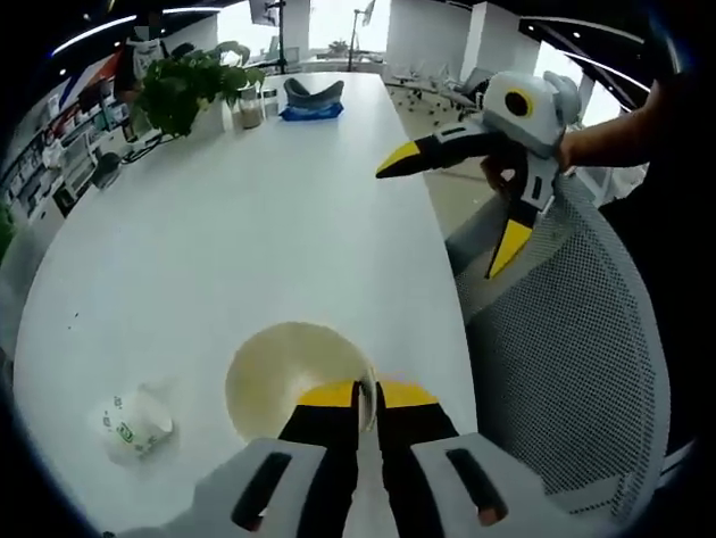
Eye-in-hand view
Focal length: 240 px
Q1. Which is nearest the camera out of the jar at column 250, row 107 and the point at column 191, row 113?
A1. The point at column 191, row 113

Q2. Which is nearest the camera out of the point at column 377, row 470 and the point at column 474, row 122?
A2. The point at column 377, row 470

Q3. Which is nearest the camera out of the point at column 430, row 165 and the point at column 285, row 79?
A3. The point at column 430, row 165

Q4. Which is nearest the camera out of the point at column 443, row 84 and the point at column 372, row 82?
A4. The point at column 372, row 82

